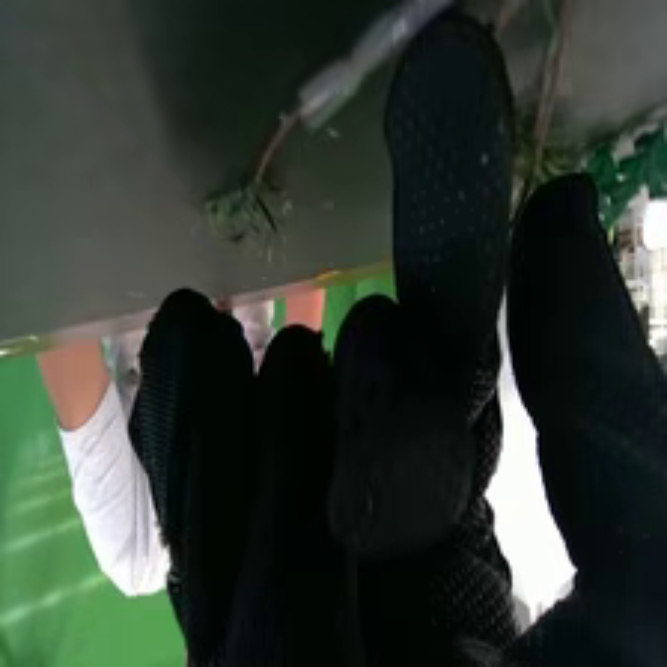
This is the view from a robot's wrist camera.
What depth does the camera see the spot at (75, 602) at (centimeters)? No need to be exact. Close to 119 centimeters.
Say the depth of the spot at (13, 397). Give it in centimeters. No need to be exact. Approximately 111 centimeters.
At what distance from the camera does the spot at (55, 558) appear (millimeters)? I'd say 1166 millimeters.
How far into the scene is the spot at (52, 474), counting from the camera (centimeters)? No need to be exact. Around 115 centimeters.
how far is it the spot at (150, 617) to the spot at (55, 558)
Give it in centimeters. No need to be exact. Roughly 34 centimeters in a straight line.
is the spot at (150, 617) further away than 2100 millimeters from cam no
